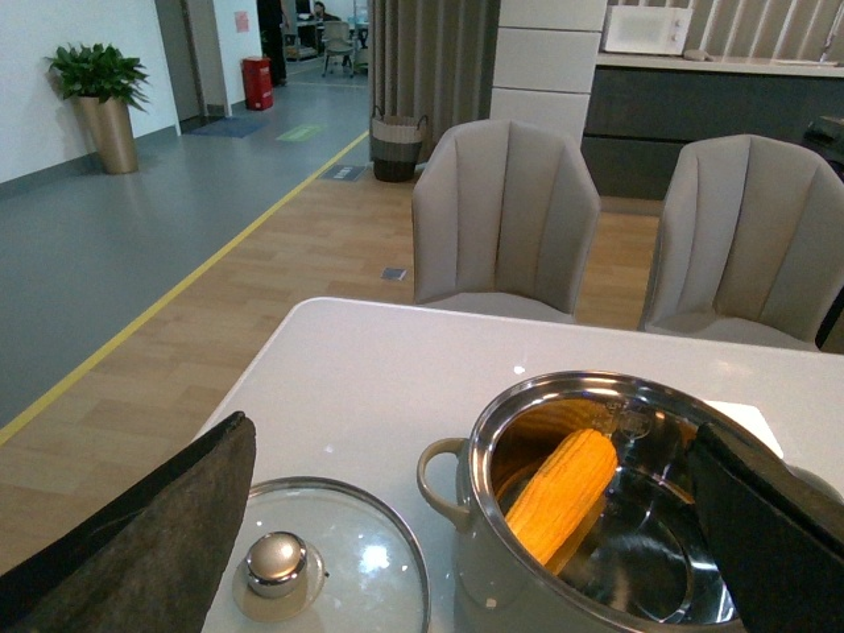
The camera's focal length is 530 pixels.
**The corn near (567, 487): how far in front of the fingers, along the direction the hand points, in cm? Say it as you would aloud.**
twenty-one centimetres

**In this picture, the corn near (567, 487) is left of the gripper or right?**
right

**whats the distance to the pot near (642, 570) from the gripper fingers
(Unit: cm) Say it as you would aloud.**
thirty-eight centimetres

